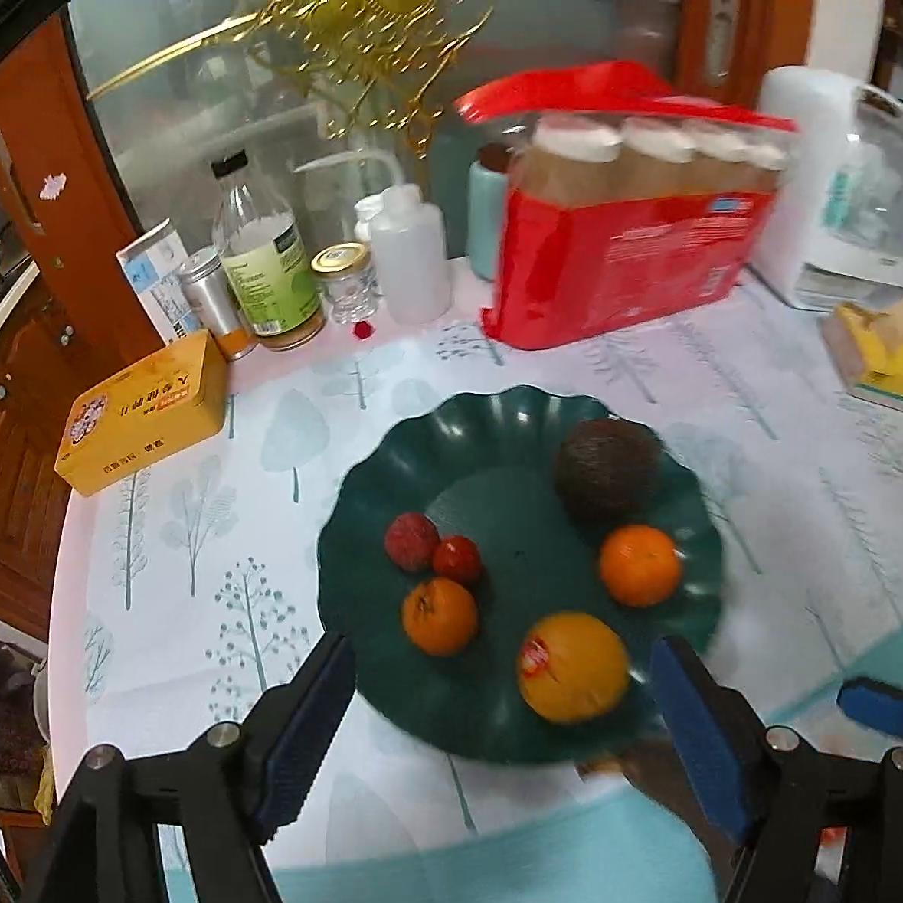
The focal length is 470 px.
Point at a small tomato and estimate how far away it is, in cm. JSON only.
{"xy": [458, 560], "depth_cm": 26.0}
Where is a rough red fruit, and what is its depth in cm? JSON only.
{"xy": [410, 538], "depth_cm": 26.7}
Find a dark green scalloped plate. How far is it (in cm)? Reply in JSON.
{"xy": [377, 491], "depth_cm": 29.6}
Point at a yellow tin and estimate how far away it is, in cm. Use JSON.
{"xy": [143, 413], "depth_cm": 30.8}
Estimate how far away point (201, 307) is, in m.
0.34
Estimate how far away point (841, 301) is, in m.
0.40
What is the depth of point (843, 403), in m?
0.35
